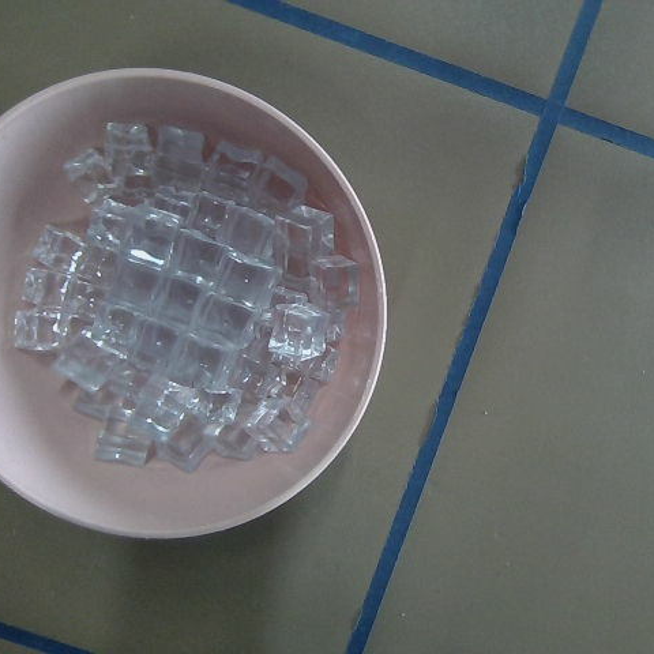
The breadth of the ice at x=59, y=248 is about 2.1 centimetres.
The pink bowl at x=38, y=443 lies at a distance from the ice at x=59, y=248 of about 9.8 centimetres.
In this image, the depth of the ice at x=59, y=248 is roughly 32.0 centimetres.
